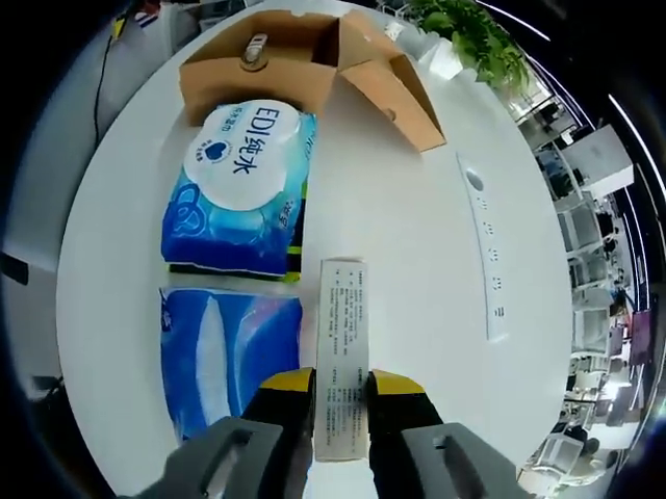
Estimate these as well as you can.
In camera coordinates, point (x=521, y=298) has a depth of 288 millimetres.
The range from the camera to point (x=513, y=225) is 320 millimetres.
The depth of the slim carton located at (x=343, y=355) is 110 millimetres.
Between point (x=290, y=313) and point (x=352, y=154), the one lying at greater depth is point (x=352, y=154).
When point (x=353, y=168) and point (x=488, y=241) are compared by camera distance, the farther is point (x=488, y=241).
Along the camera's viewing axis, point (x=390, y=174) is 235 millimetres out.
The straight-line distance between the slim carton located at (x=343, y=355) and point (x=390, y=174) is 207 millimetres.
